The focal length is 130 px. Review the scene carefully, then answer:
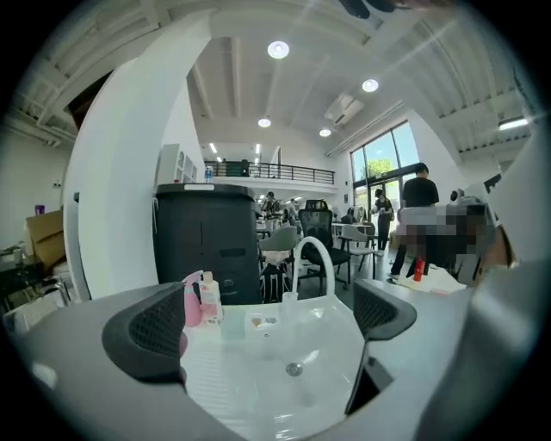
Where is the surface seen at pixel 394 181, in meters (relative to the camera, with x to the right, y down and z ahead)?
(4.378, -1.421, 3.683)

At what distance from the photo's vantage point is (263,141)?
516.0 centimetres

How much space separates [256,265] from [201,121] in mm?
6277

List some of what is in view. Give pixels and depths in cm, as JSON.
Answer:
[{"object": "small pale bottle", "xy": [209, 297], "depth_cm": 35.8}]

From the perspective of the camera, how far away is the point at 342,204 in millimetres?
6059

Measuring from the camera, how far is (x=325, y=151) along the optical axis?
19.550ft

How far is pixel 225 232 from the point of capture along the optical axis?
1.913ft

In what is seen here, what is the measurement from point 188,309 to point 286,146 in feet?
20.707

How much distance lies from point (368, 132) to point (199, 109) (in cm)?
672.5

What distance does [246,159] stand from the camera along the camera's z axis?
5.520 meters

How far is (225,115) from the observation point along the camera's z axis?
434.9 cm

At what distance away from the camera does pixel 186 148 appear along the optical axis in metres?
1.825

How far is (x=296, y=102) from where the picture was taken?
383.3 cm

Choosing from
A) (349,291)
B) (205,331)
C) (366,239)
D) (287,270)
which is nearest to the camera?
(205,331)

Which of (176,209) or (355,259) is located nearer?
(176,209)

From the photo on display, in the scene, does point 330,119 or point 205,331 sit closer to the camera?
point 205,331

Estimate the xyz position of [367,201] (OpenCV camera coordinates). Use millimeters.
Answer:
(3979, -779, 4945)

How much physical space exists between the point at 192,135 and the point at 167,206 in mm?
2530
